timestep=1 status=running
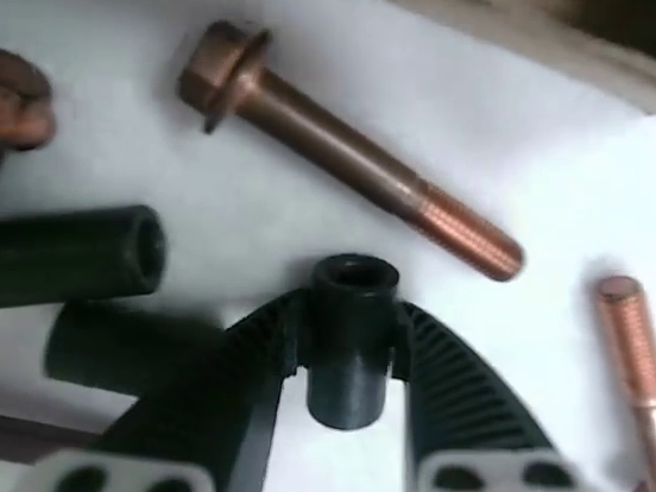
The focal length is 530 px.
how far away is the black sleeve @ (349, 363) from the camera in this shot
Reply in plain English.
I'd estimate 11.9 cm.
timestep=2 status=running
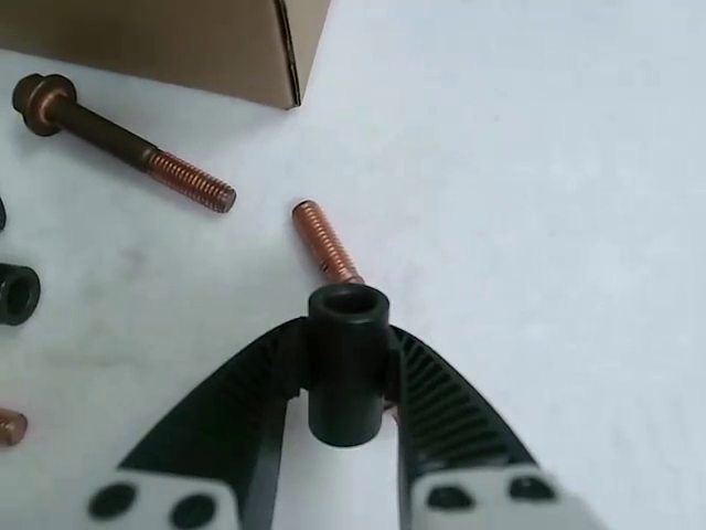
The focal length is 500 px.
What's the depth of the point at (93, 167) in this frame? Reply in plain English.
It's roughly 16.5 cm from the lens.
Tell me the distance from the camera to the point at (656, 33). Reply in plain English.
That's 18.2 cm.
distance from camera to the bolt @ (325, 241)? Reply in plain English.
It's 15.3 cm away.
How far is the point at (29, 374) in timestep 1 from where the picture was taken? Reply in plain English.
14.3 cm.
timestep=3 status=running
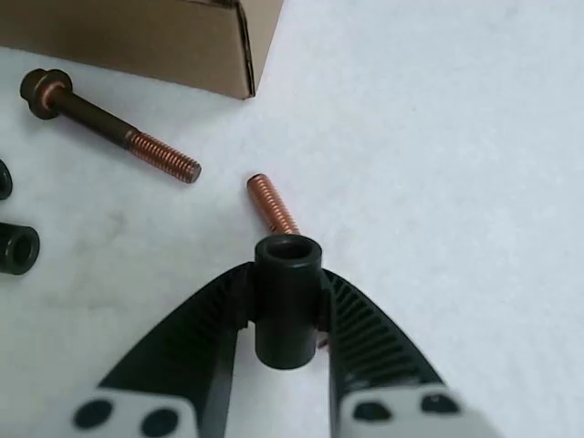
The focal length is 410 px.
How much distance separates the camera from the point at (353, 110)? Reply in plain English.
The depth is 17.3 cm.
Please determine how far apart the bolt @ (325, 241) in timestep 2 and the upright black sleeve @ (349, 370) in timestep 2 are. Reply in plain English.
About 4.7 cm apart.
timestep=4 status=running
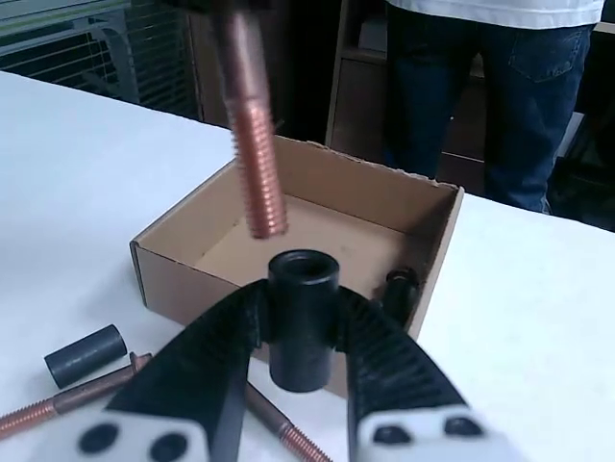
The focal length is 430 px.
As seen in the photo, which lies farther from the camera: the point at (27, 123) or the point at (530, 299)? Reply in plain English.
The point at (27, 123) is deeper.
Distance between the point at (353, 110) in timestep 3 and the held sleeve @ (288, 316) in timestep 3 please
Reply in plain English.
Around 9.4 cm, point to point.
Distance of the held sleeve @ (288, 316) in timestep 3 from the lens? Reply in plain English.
12.1 cm.
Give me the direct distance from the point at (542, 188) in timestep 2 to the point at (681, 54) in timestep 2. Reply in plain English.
They're about 7.6 cm apart.
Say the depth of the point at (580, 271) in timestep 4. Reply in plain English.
It's 32.4 cm away.
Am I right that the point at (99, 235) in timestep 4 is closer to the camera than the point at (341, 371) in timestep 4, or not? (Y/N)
N
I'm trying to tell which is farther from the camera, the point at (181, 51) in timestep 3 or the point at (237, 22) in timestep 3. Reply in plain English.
The point at (181, 51) in timestep 3 is the farther one.
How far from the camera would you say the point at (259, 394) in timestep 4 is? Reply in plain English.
I'd estimate 21.7 cm.
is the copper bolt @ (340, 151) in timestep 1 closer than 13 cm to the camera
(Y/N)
Y
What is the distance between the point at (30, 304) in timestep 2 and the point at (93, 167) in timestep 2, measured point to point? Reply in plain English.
~4.8 cm
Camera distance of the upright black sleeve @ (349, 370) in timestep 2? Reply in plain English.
About 12.0 cm.
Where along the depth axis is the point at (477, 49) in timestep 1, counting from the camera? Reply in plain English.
The point at (477, 49) in timestep 1 sits about 10.3 cm away.
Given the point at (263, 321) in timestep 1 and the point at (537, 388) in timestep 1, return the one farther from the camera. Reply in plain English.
Probably the point at (537, 388) in timestep 1.
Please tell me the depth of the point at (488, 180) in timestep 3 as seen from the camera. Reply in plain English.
Depth: 16.7 cm.
